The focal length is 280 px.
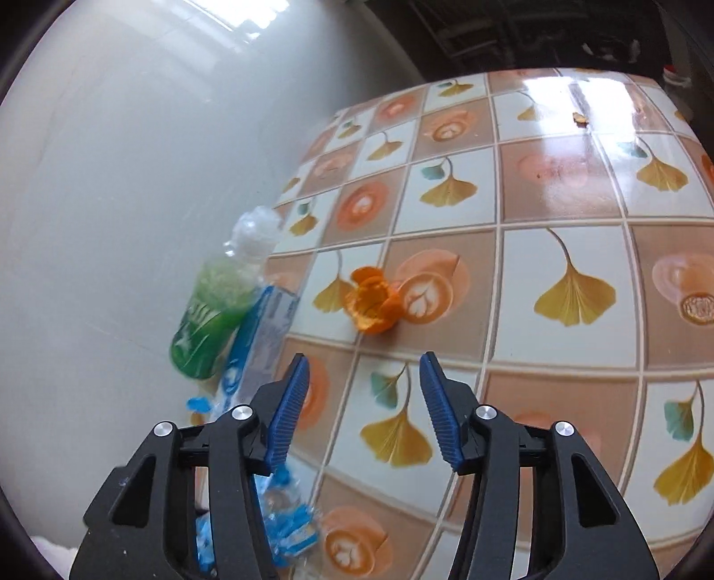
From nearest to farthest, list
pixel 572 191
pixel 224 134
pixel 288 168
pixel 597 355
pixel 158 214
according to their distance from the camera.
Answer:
pixel 597 355
pixel 572 191
pixel 158 214
pixel 224 134
pixel 288 168

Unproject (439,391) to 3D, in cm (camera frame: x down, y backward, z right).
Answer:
(3.3, -8.9, 2.6)

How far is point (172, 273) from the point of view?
1.145ft

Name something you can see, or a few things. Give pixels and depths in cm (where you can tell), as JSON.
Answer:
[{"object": "orange peel", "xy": [373, 304], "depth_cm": 19.3}, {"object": "bottle", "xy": [214, 312], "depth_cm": 23.0}, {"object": "bag", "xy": [286, 531]}, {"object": "white wall", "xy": [134, 179]}]

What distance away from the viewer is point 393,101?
14.47 inches

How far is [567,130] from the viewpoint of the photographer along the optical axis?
15.8 cm

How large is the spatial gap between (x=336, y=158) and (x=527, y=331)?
0.363m

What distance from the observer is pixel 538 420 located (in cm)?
11.1

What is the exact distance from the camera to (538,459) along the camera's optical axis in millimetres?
61

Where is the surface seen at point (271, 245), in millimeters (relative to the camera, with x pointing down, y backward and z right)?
(-42, -222, -81)

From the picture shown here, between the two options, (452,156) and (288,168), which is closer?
(452,156)

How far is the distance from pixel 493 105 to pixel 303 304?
0.304 m

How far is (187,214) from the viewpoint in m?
0.358

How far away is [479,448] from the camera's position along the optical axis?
6.5 centimetres

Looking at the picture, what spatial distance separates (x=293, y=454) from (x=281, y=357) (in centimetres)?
9.8

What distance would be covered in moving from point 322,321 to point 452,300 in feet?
0.397

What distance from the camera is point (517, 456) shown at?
0.185 feet

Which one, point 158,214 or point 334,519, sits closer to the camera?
point 334,519
